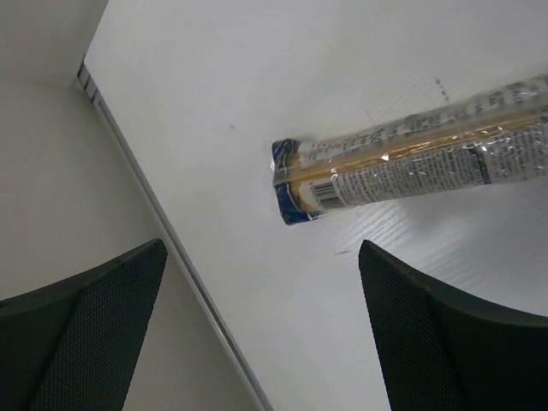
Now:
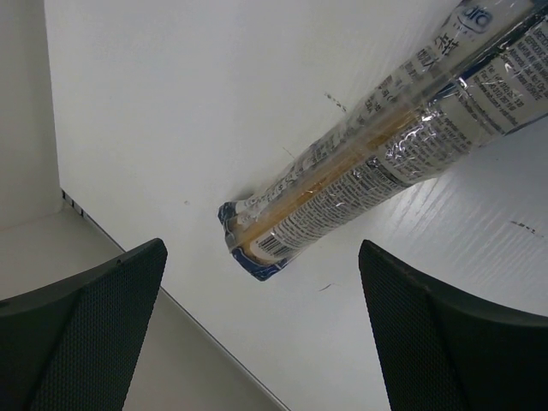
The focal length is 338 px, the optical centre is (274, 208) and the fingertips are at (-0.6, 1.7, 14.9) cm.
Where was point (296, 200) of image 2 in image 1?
[375, 158]
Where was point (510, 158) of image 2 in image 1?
out of view
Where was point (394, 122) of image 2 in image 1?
[512, 121]
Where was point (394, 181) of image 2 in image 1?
[482, 172]
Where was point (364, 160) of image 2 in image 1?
[467, 144]
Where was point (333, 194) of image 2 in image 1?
[418, 164]
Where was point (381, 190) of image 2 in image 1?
[464, 177]
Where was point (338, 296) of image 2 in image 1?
[353, 264]
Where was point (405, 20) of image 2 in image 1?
out of view
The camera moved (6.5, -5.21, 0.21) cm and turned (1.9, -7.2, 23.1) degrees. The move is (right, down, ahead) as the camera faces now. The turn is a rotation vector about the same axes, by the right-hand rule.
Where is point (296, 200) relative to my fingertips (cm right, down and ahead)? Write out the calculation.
Match in image 1: (375, 158)
Lens distortion: small
Without the rotation = (375, 158) rotated by (-1.9, 7.2, -23.1) degrees = (394, 122)
Disparity in x = 394 − 296 = 98 px
Pixels from centre = 394 − 274 = 120 px
Depth = (focal length × move right − pixels from centre × move ahead) ÷ disparity = (338 × 6.5 − 120 × 0.21) ÷ 98 = (2197 − 25.2) ÷ 98 = 2171.8 ÷ 98 = 22.2 cm
Right of the camera = (x − centre x) × depth ÷ focal length = (296 − 274) × 22.2 ÷ 338 = 1.4 cm
Down from the camera = (y − centre y) × depth ÷ focal length = (200 − 208) × 22.2 ÷ 338 = -0.5 cm
Offset = (right, down, depth) − fingertips = (1.4, -0.5, 22.2) − (-0.6, 1.7, 14.9) = (2.0, -2.2, 7.3) cm
Would closing now pinch that exact spot? no
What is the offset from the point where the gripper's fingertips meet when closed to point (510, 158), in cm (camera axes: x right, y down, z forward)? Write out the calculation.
Match in image 1: out of view, so can't triangulate
Depth ≈ 17.5 cm
Right of the camera ≈ 12.4 cm
Down from the camera ≈ -2.6 cm
Offset = (right, down, depth) − fingertips = (12.4, -2.6, 17.5) − (-0.6, 1.7, 14.9) = (13.0, -4.3, 2.6) cm
Would closing now pinch that exact spot? no
